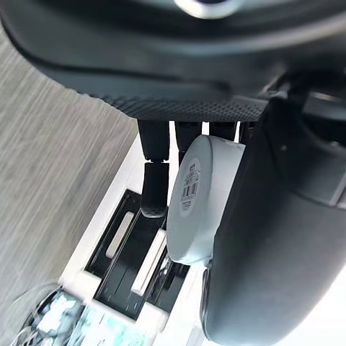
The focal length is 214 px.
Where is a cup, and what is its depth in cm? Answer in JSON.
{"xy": [198, 202], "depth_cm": 9.9}
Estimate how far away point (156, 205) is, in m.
0.147
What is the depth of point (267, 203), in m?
0.051
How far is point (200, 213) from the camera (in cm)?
9.4
